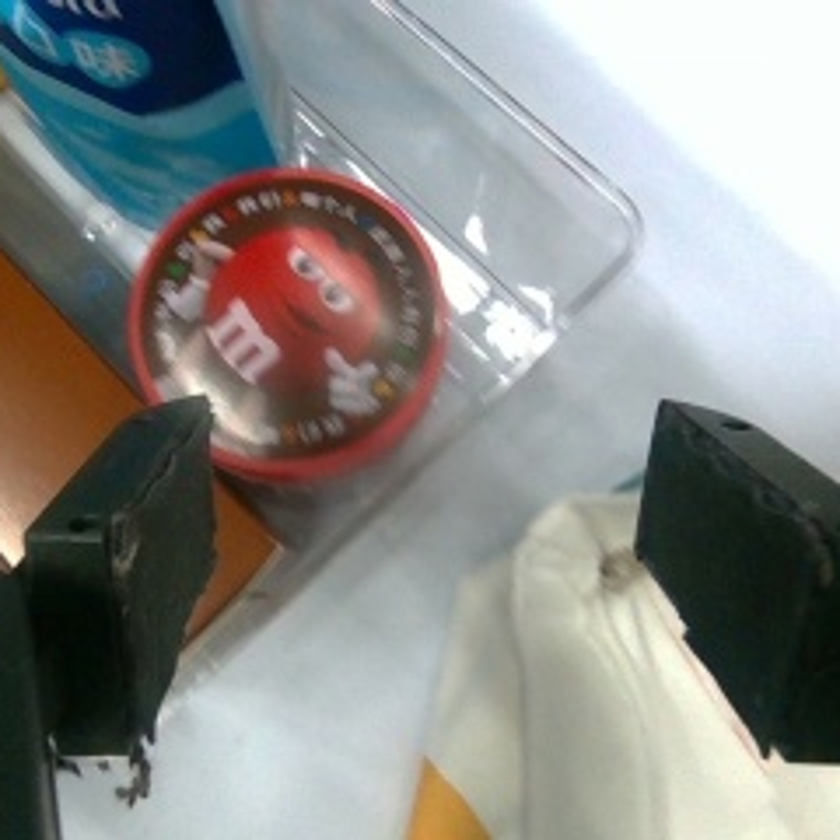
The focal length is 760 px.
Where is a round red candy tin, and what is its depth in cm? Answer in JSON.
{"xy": [288, 302], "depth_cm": 15.0}
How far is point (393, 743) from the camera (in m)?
0.211
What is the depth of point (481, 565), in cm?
22.0
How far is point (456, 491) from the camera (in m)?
0.225
